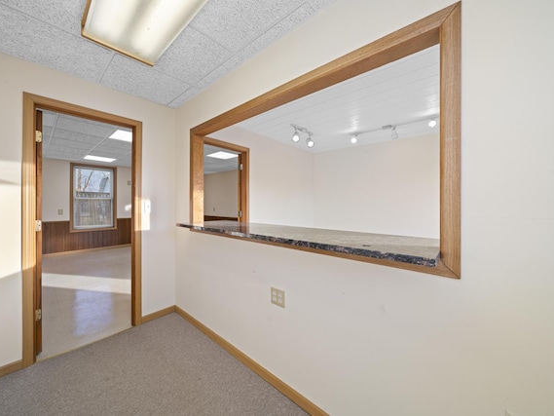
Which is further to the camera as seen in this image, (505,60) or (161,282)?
(161,282)

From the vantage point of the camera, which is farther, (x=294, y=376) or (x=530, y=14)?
(x=294, y=376)

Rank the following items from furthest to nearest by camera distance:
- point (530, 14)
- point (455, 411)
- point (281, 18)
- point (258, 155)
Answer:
point (258, 155) > point (281, 18) > point (455, 411) > point (530, 14)

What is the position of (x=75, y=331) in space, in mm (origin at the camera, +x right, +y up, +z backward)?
(-2047, -1253, -2265)

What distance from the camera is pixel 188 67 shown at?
187cm

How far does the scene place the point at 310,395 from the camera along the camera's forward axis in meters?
1.47

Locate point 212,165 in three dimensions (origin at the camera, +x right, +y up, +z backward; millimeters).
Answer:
(-1774, 1169, -6283)

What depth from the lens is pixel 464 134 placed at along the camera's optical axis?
36.4 inches

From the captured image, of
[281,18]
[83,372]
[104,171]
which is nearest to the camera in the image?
[281,18]

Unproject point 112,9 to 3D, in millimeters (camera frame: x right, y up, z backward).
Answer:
(-918, 1104, -1253)

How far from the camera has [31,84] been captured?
1.78m

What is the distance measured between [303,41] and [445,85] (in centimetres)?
89

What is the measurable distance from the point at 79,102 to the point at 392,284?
283cm

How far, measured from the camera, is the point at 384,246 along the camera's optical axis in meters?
1.04

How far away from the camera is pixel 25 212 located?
1.75m

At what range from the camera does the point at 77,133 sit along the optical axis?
3484 millimetres

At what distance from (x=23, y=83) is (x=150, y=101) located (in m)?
0.98

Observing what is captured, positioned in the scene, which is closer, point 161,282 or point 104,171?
point 161,282

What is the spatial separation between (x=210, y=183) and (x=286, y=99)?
22.5 ft

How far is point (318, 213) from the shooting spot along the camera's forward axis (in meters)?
4.76

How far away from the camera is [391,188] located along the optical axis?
4.02 m

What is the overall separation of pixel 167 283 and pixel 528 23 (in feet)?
10.5

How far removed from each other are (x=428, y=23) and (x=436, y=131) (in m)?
3.02
